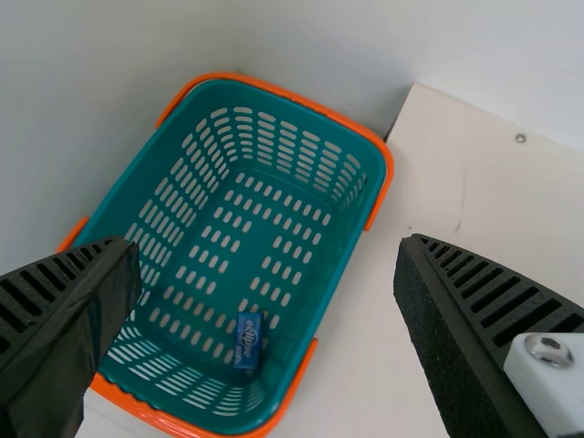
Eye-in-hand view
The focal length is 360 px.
The blue box at pixel 247,340 to the basket at pixel 318,292, how far, in centimeters? 17.8 cm.
Compute the real length of the blue box at pixel 247,340. [centimeters] 7.7 cm.
Tell me the distance from the viewpoint to the basket at pixel 318,292. [centimeters] 38.3 cm.
Width of the blue box at pixel 247,340 please. [centimeters] 3.8 cm.
